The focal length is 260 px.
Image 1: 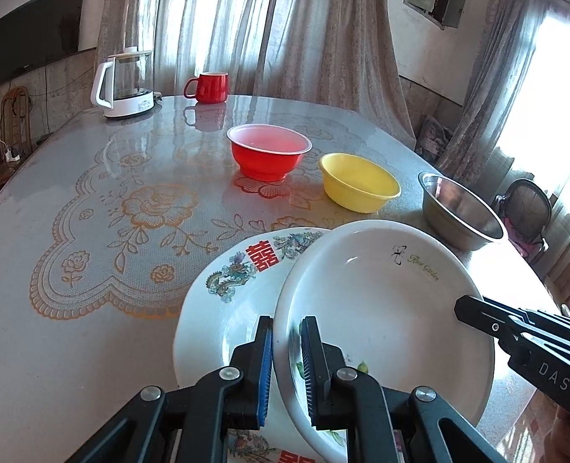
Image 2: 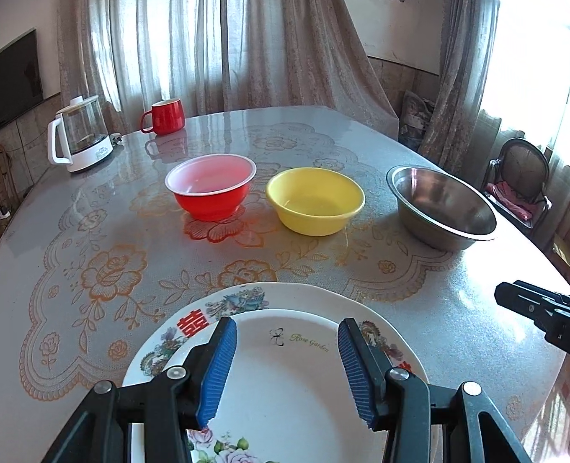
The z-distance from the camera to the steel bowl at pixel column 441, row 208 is 33.7 cm.
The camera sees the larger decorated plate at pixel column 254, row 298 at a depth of 18.4 cm.
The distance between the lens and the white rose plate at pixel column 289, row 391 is 15.8 cm.
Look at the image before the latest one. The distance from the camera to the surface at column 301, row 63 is 152.6 cm.
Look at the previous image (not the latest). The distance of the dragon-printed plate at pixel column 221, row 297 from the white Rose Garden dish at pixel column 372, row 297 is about 9.4 cm.
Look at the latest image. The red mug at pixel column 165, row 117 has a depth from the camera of 57.3 cm.
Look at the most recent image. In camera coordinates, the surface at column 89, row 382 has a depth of 14.4 cm.
